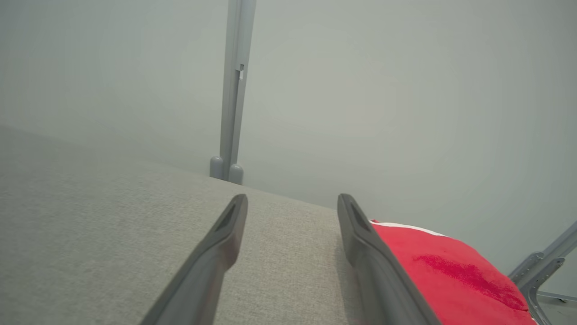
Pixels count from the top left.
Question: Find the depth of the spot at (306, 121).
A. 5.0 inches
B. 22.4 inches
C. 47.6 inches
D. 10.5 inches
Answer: B.

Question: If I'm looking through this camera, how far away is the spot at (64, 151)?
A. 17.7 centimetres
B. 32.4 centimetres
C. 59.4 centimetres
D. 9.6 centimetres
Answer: B.

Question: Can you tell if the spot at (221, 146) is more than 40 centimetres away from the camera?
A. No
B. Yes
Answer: B.

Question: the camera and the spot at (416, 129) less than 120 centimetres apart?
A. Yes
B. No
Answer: A.

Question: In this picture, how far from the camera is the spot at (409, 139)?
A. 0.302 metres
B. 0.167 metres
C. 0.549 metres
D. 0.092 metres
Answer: C.

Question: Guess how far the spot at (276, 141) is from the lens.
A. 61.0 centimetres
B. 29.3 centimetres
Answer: A.

